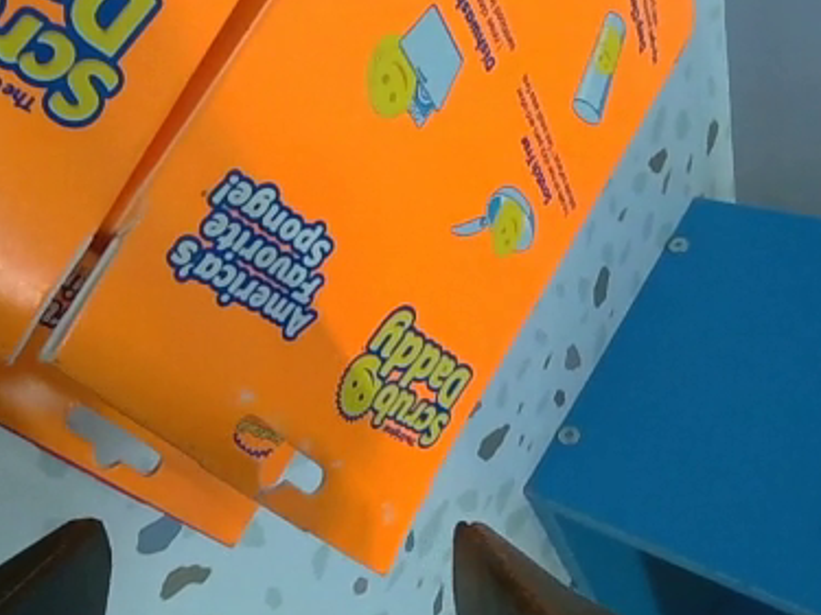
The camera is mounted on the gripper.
Input: What forward distance along the approach axis separates the fingertips from the orange packs near x=333, y=193?
Output: 1.2 in
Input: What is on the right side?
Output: It's a blue box-like object with screws on its surface.
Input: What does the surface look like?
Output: Pale with grey and brown speckles
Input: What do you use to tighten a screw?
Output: A screwdriver
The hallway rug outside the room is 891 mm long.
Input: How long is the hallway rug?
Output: 891 mm
Input: How far is the orange packs near x=333, y=193 displaced sideways from the gripper fingers?
Output: 0.4 in to the right
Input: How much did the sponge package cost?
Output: I can't tell its price from the photo.
